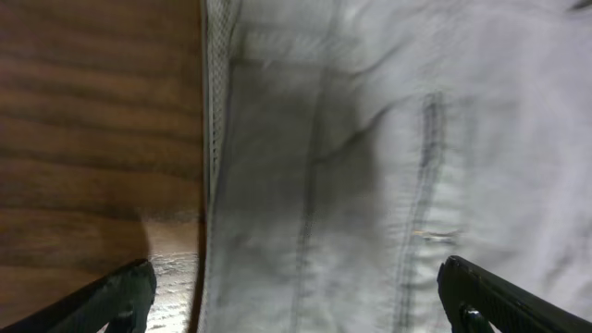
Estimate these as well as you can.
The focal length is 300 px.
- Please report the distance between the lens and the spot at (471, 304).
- About 79mm
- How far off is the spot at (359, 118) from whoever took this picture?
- About 148mm
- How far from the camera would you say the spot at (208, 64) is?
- About 113mm
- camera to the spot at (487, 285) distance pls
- About 75mm
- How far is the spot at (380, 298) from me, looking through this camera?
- About 160mm
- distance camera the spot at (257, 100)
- About 123mm
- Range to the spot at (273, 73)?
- About 125mm
